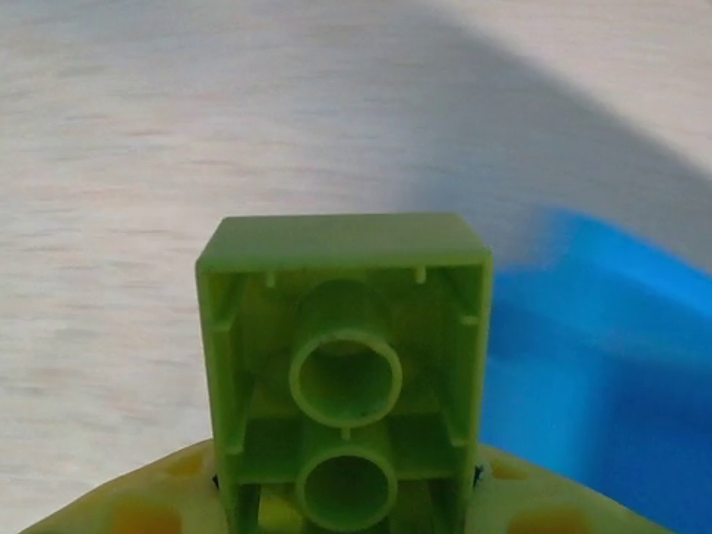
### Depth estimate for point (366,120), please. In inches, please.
10.0

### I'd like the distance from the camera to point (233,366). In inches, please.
2.8

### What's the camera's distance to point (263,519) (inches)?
2.8

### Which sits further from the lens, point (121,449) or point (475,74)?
point (475,74)

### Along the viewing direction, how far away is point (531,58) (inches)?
11.5

